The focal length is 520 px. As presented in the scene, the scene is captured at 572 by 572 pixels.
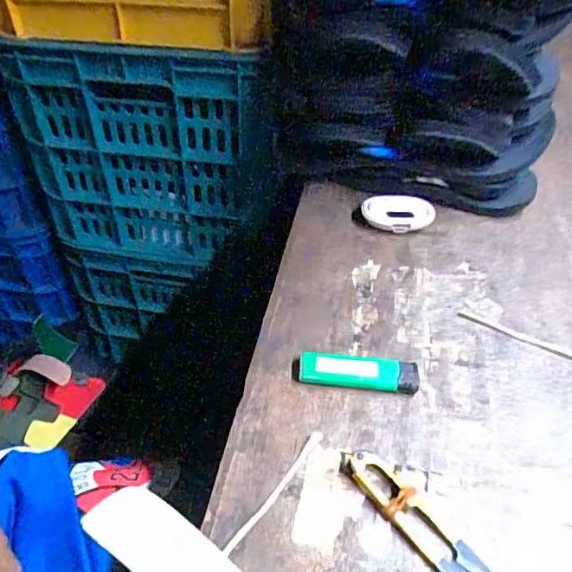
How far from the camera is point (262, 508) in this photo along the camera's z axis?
302 mm

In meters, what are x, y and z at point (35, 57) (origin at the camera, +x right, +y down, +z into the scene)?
(-0.274, -0.251, 0.543)

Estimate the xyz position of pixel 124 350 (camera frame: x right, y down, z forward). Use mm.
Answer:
(-290, 114, 902)

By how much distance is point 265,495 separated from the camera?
0.308 m

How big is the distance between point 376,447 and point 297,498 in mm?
63

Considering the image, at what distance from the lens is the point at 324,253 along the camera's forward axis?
462mm

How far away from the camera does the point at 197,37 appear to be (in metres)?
0.512

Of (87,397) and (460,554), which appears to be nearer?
(460,554)

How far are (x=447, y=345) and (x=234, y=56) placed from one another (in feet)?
1.137

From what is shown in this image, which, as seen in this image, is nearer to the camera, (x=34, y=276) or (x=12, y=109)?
(x=12, y=109)

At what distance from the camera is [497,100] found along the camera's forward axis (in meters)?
0.421

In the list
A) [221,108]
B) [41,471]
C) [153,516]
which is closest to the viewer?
[153,516]

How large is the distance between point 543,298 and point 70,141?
1.793ft

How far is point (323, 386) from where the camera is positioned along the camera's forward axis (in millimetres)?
364

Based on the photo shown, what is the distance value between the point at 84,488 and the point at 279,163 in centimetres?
40.6

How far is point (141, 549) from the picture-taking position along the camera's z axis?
0.206 m

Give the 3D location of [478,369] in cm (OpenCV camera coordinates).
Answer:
(13.6, 6.0, 38.3)

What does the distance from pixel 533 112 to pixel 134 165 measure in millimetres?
445

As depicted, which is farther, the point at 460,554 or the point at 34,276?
the point at 34,276

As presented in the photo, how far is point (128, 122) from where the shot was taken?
1.959ft

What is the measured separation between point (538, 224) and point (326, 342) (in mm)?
245

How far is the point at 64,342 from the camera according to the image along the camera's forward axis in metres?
0.903

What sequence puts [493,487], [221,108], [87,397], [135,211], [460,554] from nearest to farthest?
[460,554] < [493,487] < [221,108] < [135,211] < [87,397]
